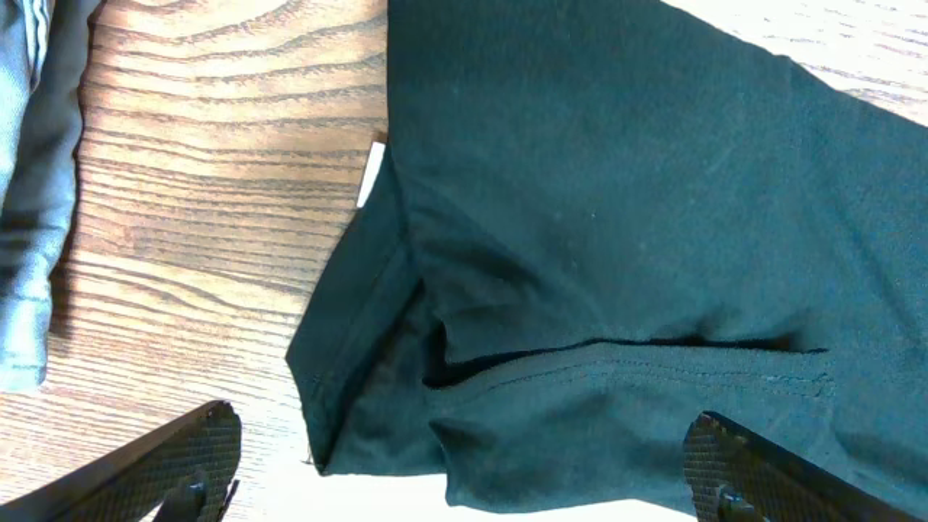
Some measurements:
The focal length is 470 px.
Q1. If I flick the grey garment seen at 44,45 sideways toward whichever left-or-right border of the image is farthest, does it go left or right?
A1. right

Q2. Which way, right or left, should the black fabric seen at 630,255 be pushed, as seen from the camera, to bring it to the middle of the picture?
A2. left

